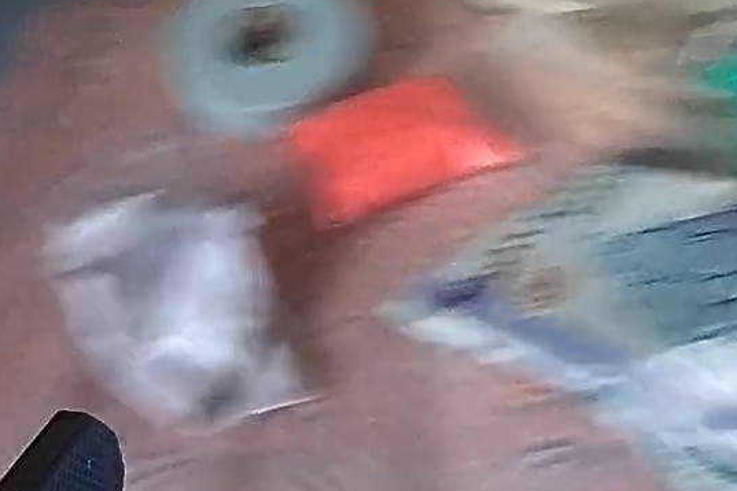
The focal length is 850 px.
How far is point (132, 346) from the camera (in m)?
0.211
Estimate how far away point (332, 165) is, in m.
0.250
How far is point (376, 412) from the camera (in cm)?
21.1
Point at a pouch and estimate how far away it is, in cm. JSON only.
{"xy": [397, 147], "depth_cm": 25.3}
